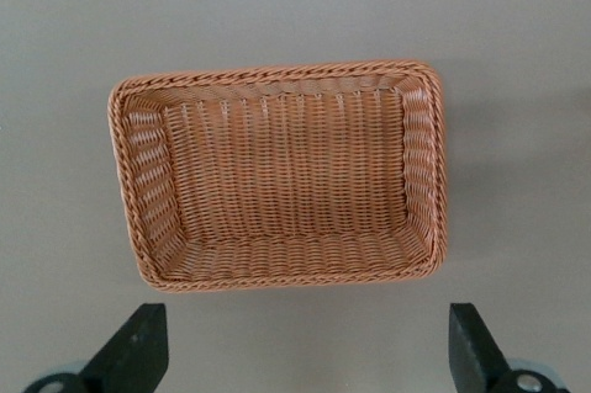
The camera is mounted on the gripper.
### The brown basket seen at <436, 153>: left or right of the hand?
Right, judging by the image.

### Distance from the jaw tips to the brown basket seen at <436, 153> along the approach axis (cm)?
Approx. 33.7 centimetres.

